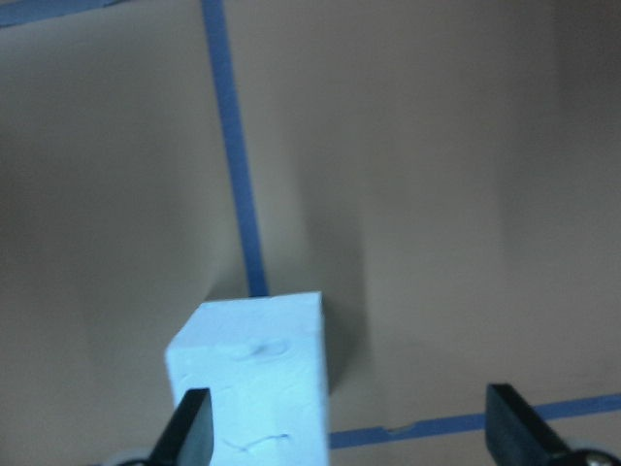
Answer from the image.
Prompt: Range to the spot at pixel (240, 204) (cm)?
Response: Somewhere near 21.9 cm.

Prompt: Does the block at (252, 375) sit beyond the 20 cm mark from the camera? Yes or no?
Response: no

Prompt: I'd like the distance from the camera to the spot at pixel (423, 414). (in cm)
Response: Looks like 23.4 cm.

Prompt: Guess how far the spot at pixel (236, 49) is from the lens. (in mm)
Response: About 208 mm.

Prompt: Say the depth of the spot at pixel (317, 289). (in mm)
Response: The camera is 225 mm from the spot at pixel (317, 289).

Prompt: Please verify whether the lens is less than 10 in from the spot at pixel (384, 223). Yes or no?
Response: yes

